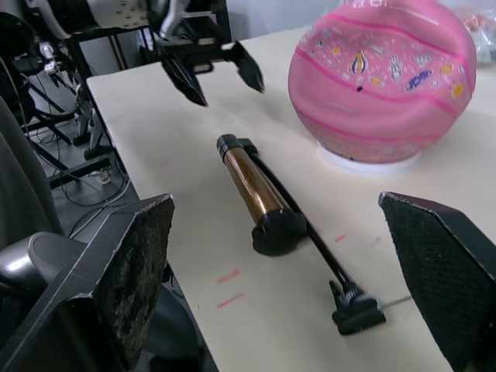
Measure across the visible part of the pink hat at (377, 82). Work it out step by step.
Physical size ~ 16.3 cm
Opposite edges: (289, 82), (474, 82)
Size in the image = 474 - 289 = 185 px
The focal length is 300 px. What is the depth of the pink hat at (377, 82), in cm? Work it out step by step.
Depth = focal length * physical size / size in the image = 300 * 16.3 / 185 = 26.4 cm
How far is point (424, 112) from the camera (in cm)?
24.9
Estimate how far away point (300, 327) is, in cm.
19.1
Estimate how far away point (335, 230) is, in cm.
25.5
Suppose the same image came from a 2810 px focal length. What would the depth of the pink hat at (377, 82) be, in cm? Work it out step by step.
Depth = focal length * physical size / size in the image = 2810 * 16.3 / 185 = 247.6 cm
